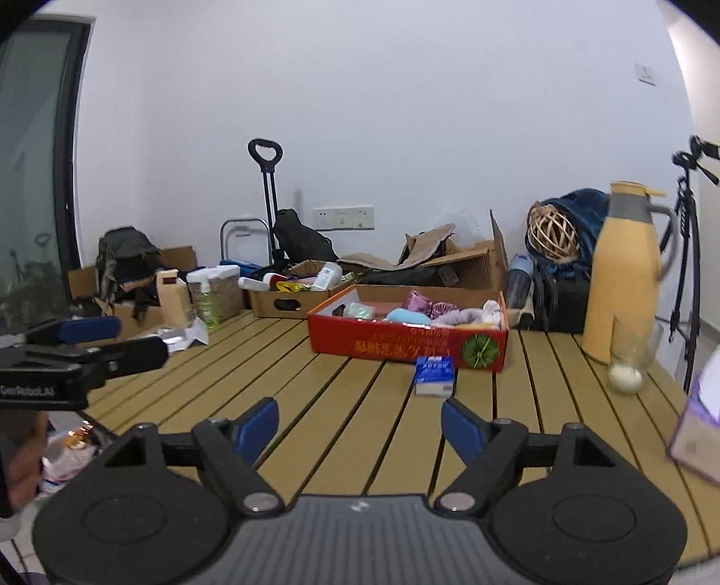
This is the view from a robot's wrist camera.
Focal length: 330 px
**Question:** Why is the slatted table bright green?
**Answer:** The slatted table isn't green; it's a tan, wood-like colour.

**Question:** Find the depth of the small blue tissue pack located at <434, 376>. In millimeters, please. Just the number.
**Answer:** 437

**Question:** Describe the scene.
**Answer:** A tan slatted table stands in a room with pale walls, with an open red box of assorted soft-looking items on it. Cardboard boxes, bags and bottles are cluttered towards the back, and a large yellow and grey jug stands beside a clear glass on the right. A black gripper is visible in the foreground, with a black tripod at the far right.

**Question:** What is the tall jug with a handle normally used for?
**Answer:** Holding and pouring drinks

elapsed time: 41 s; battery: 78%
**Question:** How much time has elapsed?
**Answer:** 41 seconds have elapsed.

